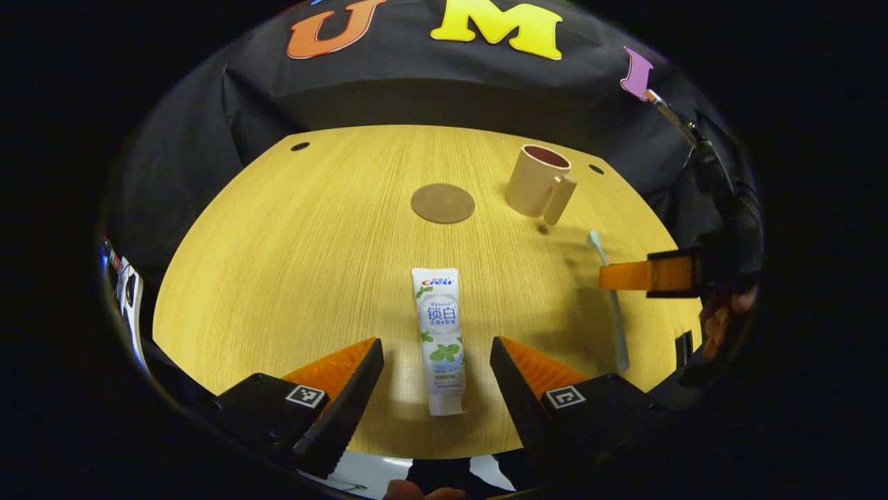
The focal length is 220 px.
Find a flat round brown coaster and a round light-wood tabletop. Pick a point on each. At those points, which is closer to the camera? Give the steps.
Flat round brown coaster: at (442, 203), depth ≈ 30.9 cm
Round light-wood tabletop: at (277, 278), depth ≈ 20.9 cm
Depths: 20.9 < 30.9
Answer: round light-wood tabletop
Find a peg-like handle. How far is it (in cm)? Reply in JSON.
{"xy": [560, 200], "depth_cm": 23.6}
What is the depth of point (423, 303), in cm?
19.4
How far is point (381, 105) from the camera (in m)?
0.456
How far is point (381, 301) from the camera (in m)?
0.212
